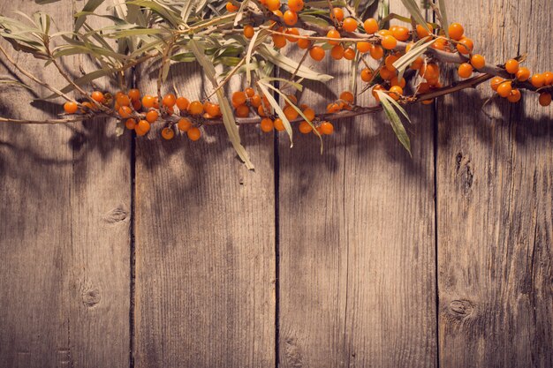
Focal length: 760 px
Operator: What is the distance between the camera and the green leaf at (222,103)?
Robot: 42.6 centimetres
Operator: Whats the length of the green leaf at (222,103)
Robot: 8.1 centimetres
